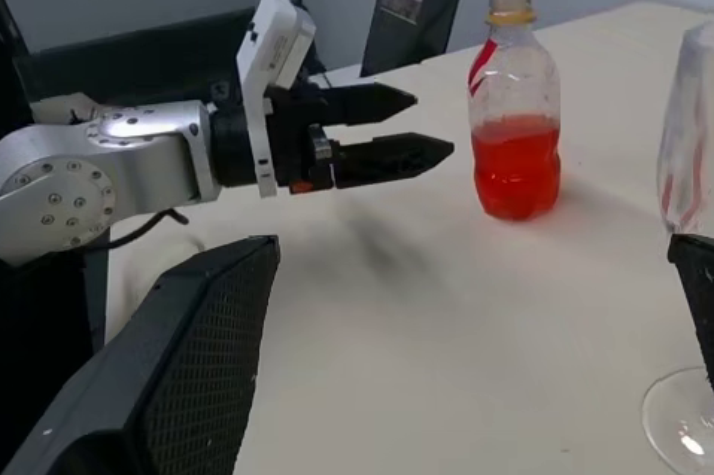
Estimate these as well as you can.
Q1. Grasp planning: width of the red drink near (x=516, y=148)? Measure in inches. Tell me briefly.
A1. To grasp the red drink near (x=516, y=148), the gripper must open about 2.5in.

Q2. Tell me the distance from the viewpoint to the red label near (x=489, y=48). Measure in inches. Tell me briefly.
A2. From the lens, the red label near (x=489, y=48) is about 15.1in away.

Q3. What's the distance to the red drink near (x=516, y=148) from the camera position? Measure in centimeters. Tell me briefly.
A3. The camera is separated from the red drink near (x=516, y=148) by 39.6cm.

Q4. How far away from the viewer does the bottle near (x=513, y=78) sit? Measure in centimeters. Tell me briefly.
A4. Looking through the camera, the bottle near (x=513, y=78) is about 37.4cm away.

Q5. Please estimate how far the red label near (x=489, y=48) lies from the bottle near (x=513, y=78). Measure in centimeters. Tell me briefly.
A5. Between the red label near (x=489, y=48) and the bottle near (x=513, y=78), the distance is 2.7cm.

